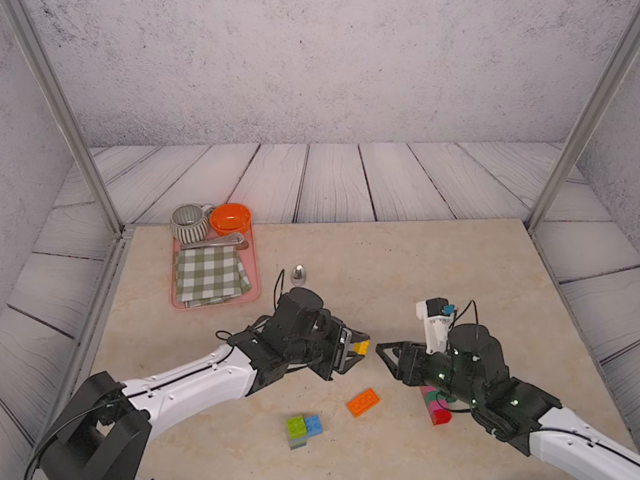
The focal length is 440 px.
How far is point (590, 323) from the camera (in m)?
1.046
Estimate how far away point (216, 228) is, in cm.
117.6
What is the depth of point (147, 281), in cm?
111.9
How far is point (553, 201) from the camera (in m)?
1.179
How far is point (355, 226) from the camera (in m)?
1.243
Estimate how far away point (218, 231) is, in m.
1.170
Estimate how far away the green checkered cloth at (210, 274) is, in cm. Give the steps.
Actual size ≈ 18.1 cm
Opposite edges: (175, 280), (246, 267)
Size in pixels = sqrt((246 - 175)^2 + (280 - 267)^2) = 72 px
Depth = focal length * actual size / size in pixels = 440 * 18.1 / 72 = 110.6 cm
